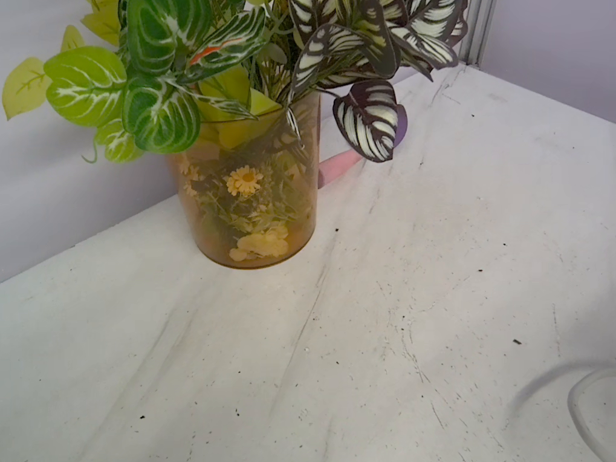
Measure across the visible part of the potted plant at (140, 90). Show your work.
Physical size: about 27.3 cm
Edges: (3, 90), (393, 90)
Size in the image = 393 - 3 = 390 px
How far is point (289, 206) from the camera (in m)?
0.40
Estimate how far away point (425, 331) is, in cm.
37.2
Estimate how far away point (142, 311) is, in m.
0.41
